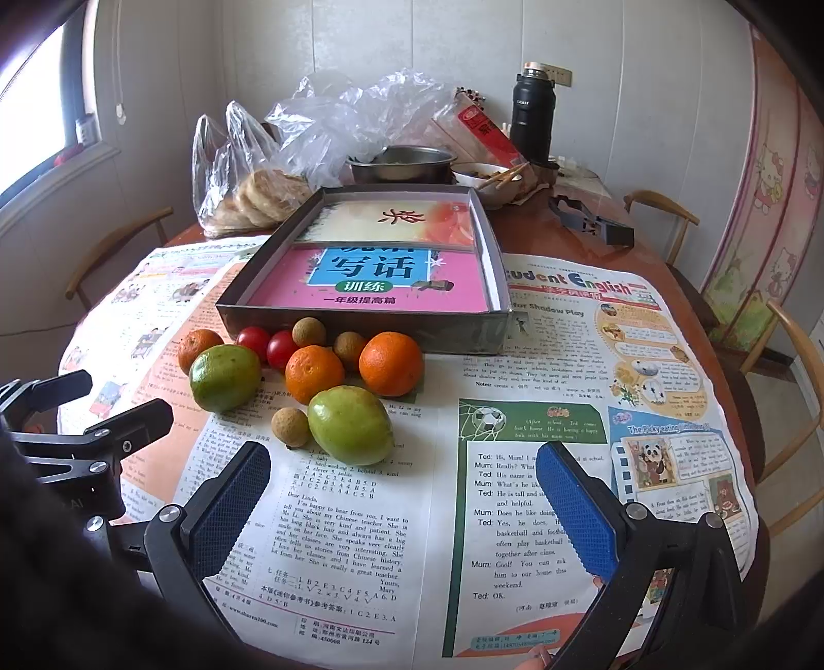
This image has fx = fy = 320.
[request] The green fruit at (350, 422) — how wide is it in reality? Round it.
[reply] 4 centimetres.
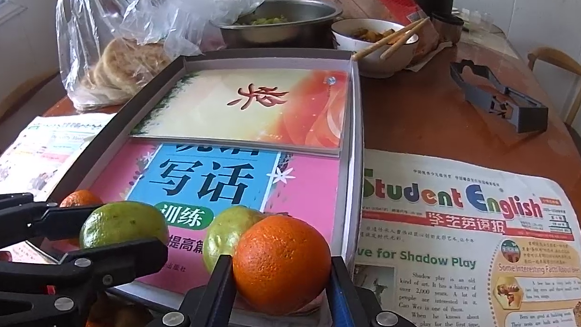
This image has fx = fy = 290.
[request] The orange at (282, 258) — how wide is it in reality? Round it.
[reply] 4 centimetres.
